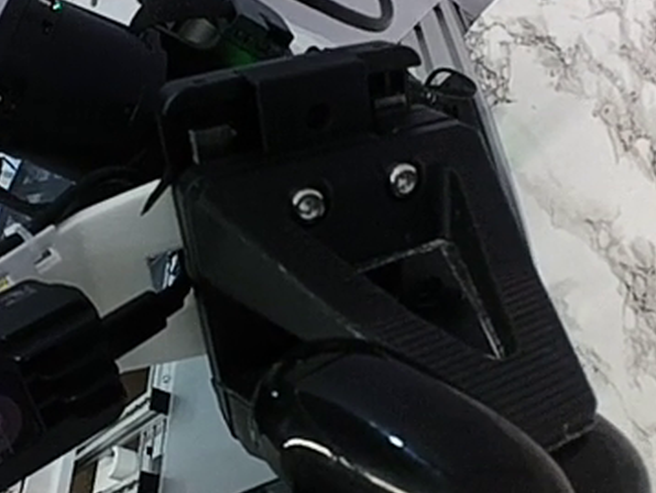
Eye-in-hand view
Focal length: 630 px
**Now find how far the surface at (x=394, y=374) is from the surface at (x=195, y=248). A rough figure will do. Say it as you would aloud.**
Six centimetres.

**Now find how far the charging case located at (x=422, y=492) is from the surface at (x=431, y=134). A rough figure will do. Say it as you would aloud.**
Nine centimetres.

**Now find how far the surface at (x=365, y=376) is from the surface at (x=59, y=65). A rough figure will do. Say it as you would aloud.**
Fourteen centimetres.

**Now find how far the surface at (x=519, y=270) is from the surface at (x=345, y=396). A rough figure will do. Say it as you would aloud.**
Five centimetres.

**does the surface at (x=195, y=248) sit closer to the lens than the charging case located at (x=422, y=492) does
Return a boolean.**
False

